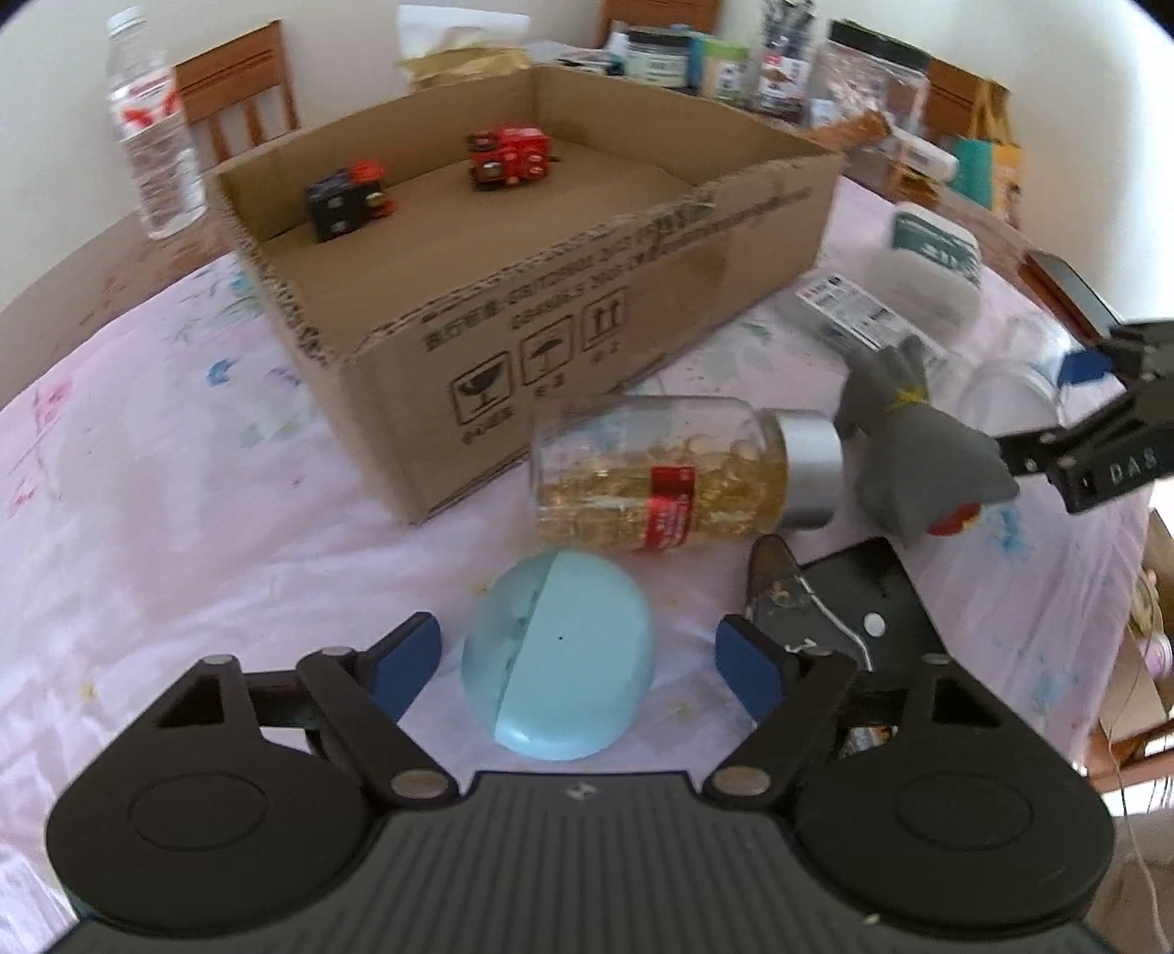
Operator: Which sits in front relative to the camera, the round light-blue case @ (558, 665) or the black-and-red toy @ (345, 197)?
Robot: The round light-blue case sits closer.
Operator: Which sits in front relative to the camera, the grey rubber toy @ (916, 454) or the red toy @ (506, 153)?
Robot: The grey rubber toy sits closer.
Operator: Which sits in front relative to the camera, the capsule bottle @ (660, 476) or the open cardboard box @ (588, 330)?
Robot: The capsule bottle sits closer.
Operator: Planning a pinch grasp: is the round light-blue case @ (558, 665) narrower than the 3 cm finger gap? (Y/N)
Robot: N.
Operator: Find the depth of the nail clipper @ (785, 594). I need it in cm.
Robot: Around 14.8 cm.
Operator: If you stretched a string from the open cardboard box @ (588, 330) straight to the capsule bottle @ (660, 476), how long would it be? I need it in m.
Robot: It comes to 0.056 m.
